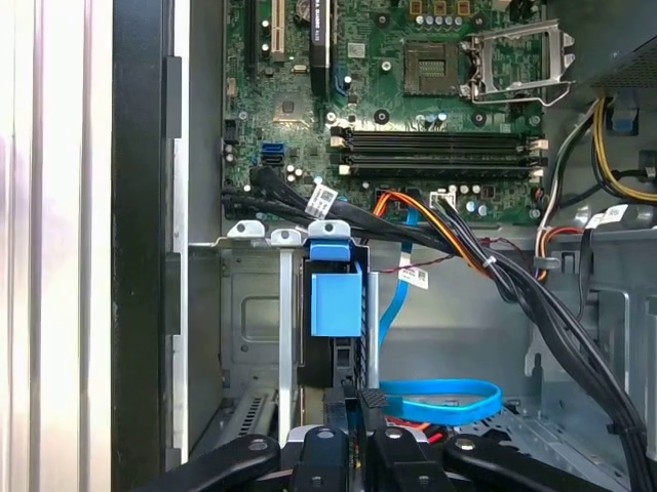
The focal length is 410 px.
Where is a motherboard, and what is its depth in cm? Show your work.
Position in the image: (345, 99)
Edges: (225, 112), (542, 112)
Span in pixels = 542 - 225 = 317 px
True span ≈ 24.3 cm
Depth = focal length · true span / span in pixels = 410 · 24.3 / 317 = 31.4 cm
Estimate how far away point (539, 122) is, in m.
0.31
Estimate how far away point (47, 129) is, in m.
0.32
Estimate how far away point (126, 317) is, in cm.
15.0
